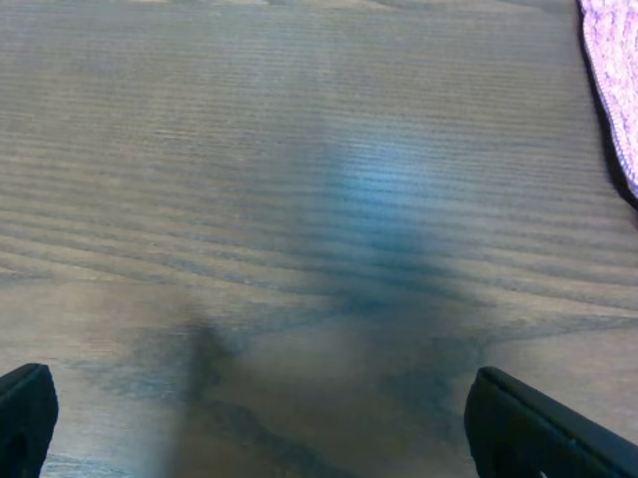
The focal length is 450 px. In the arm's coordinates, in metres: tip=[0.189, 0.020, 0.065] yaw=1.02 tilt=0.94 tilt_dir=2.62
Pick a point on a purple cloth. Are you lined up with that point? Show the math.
Purple cloth: pixel (637, 10)
Where the gripper would land if lowered vertically: (259, 421)
Gap right in the image ≈ 0.214 m
Gap up in the image ≈ 0.215 m
Image right, in the arm's axes = (cos(yaw), sin(yaw)) = (cos(1.02), sin(1.02)) = (0.523, 0.852)
Image up, in the arm's axes = (-sin(yaw), cos(yaw)) = (-0.852, 0.523)
Move = gap right × image right + gap up × image up = 0.214 × (0.523, 0.852) + 0.215 × (-0.852, 0.523) = (-0.071, 0.295) m
New position = tip + move = (0.189, 0.020) + (-0.071, 0.295) = (0.118, 0.315) m
Distance to move = √((-0.071)² + 0.295²) = 0.303 m
Lined up (within 0.02 m)? 0.303 ≥ 0.02, so no
